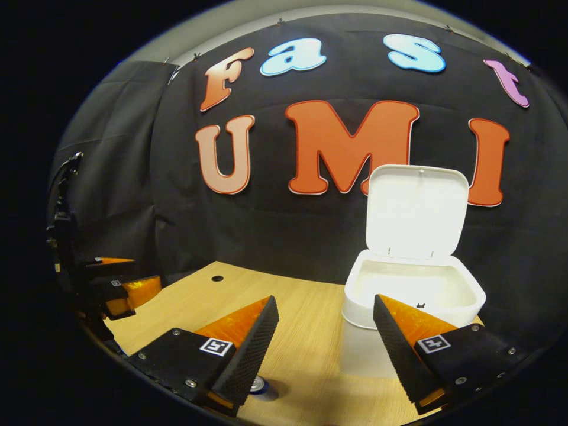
viewer distance to the surface at x=455, y=107:
0.267 meters
depth to the surface at x=458, y=267:
0.205 meters
camera range to the surface at x=307, y=251:
0.611 meters
camera-nearest of the surface at x=210, y=234 and the surface at x=396, y=241:
the surface at x=396, y=241
camera range to the surface at x=475, y=215:
0.321 meters
the surface at x=231, y=308 distance from lens:
0.534 meters
d(the surface at x=396, y=241, the surface at x=458, y=267):
0.135 meters
